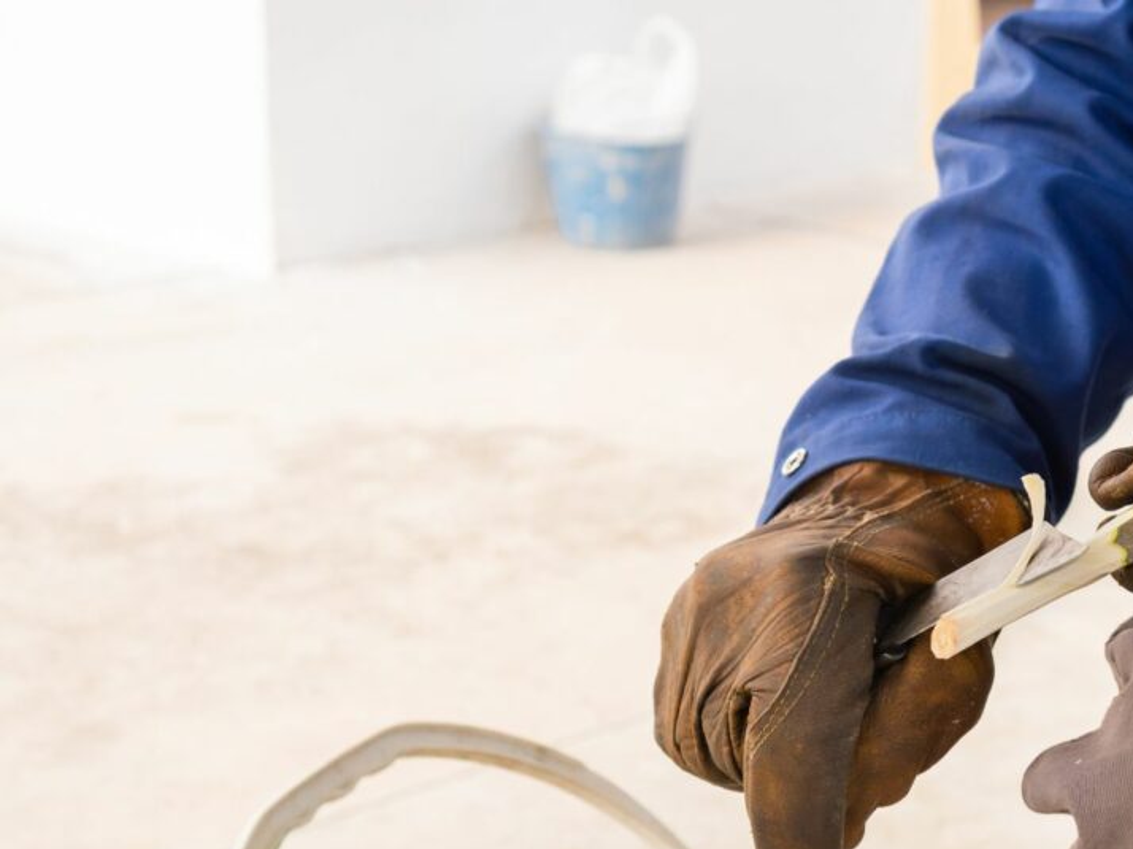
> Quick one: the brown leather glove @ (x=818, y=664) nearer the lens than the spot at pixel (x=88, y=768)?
Yes
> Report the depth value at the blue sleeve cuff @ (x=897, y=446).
Roughly 1.093 meters from the viewpoint.
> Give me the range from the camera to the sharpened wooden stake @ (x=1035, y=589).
0.988 meters from the camera.
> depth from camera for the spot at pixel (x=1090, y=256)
About 1.162 meters.
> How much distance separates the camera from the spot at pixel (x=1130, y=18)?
Roughly 1.167 meters from the viewpoint.
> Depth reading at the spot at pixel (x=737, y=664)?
Close to 1.043 meters.
